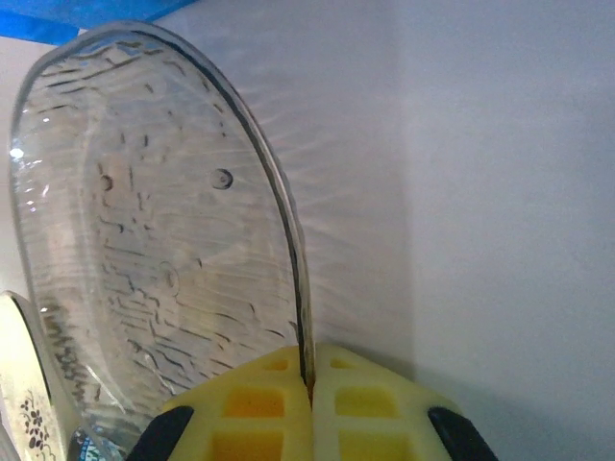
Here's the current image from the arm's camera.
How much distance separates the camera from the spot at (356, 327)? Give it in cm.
8.7
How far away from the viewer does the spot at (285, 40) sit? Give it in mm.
88
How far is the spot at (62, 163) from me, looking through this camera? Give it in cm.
14.1
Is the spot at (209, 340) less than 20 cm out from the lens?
Yes.
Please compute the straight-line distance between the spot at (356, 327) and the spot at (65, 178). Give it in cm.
12.5
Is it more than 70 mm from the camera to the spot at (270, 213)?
Yes.
